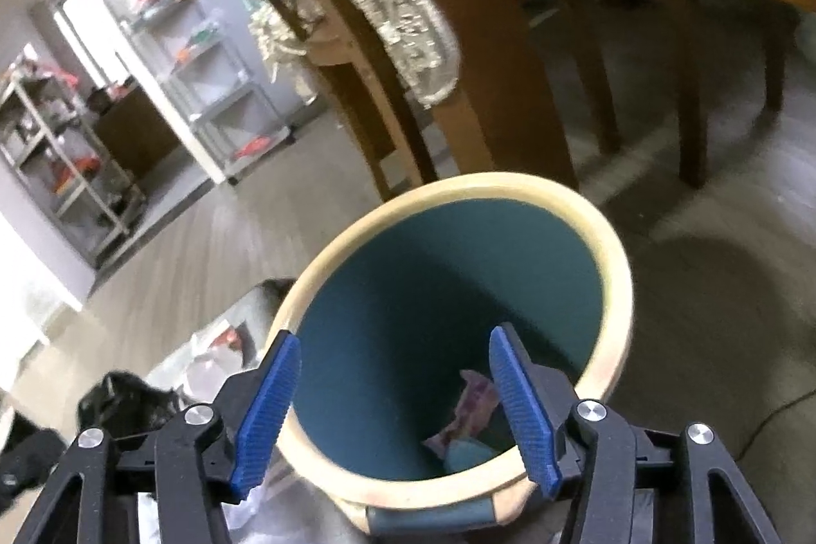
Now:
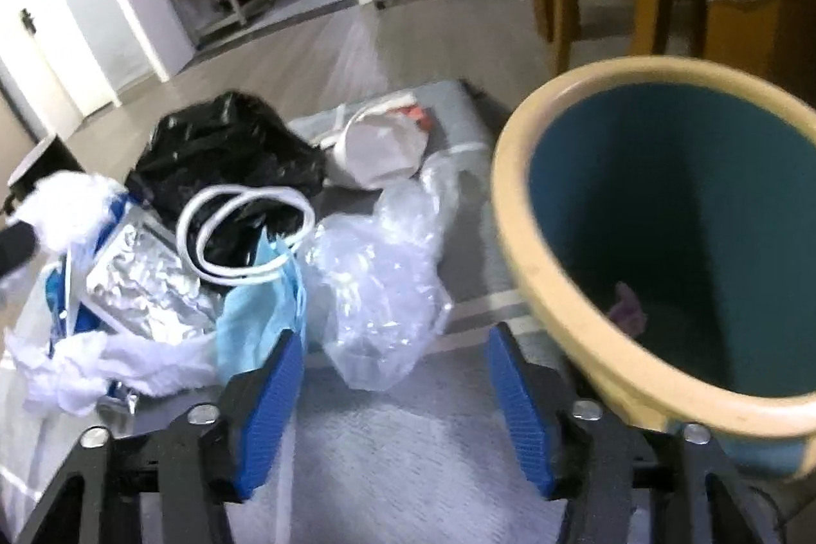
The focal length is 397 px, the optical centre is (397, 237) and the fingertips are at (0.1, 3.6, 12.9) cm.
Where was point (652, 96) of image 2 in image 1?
[386, 241]
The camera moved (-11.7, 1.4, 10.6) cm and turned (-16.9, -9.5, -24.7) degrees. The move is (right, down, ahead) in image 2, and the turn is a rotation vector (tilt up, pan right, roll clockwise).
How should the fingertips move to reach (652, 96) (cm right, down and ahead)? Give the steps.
Same point in image 1: (386, 241)
Lens distortion: too large to triangulate
Depth: about 22.8 cm
Right of the camera: about 18.3 cm
Down from the camera: about -10.2 cm
From the fingertips = (right, down, depth) - fingertips = (18.3, -10.2, 22.8) - (0.1, 3.6, 12.9) = (18.2, -13.8, 9.9) cm
Would the fingertips close on that exact spot? no
